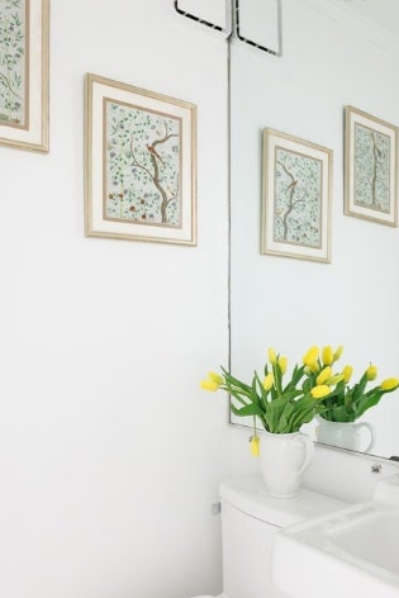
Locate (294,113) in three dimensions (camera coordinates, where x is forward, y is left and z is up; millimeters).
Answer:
(1713, -296, 576)

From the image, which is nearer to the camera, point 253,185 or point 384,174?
point 384,174

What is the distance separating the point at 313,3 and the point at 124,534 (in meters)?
1.65

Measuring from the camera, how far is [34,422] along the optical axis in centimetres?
147

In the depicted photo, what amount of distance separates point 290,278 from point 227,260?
0.85 feet

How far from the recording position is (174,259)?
1735mm

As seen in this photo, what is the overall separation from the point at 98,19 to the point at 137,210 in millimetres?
538

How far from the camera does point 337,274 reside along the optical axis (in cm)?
160

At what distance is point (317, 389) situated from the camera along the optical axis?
1.34 meters

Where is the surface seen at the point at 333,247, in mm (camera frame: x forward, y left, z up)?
(1616, -396, 151)

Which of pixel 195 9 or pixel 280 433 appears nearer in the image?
pixel 280 433

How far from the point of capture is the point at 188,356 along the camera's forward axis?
1.76m

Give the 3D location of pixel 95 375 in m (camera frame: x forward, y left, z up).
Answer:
(1.56, 0.28, -0.21)

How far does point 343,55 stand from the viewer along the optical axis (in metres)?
1.57

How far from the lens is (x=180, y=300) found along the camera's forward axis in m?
1.75

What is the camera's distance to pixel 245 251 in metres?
1.84

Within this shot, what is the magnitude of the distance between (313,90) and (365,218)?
0.45 metres

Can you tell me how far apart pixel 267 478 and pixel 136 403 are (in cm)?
44

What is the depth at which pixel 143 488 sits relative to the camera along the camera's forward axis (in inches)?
64.7

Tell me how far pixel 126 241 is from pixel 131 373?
1.25 ft

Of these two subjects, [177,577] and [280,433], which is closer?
[280,433]
